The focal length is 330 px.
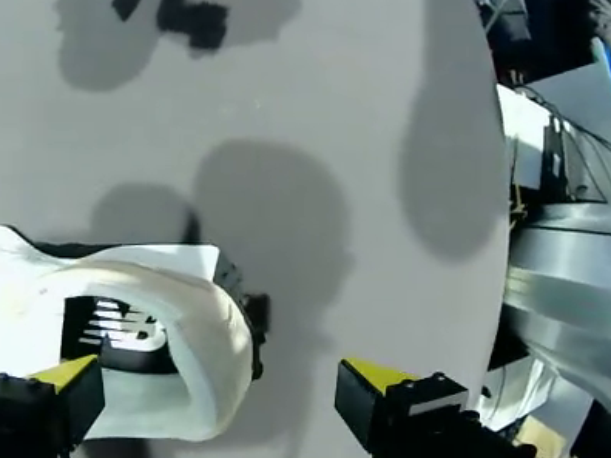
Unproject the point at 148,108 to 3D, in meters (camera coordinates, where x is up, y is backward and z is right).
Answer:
(0.082, -0.189, -0.100)

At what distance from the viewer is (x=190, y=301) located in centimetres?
12.8

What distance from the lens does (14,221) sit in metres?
0.16

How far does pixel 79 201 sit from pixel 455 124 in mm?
306

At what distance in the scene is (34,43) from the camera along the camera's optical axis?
155 mm

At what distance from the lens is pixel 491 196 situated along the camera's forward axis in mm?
277

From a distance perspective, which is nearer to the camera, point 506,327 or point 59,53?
point 59,53

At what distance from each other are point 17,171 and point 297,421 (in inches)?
11.34

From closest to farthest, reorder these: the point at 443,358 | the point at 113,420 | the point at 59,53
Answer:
the point at 113,420
the point at 59,53
the point at 443,358

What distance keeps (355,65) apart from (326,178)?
9.5 cm

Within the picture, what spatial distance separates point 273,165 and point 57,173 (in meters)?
0.15

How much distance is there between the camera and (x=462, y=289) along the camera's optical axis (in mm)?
271

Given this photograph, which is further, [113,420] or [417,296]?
[417,296]

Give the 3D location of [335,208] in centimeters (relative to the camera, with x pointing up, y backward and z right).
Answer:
(1.4, -23.0, 2.1)

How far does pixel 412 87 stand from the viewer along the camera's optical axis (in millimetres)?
247

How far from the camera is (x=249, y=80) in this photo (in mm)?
208

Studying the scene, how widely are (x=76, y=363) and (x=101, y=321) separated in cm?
8.9

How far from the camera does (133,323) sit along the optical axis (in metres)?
0.16

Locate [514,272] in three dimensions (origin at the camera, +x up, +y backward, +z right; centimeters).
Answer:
(-7.6, -55.3, 42.5)

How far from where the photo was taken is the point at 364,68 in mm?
234

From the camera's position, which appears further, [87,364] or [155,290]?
[155,290]

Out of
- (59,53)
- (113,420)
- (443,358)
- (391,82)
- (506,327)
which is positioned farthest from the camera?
(506,327)
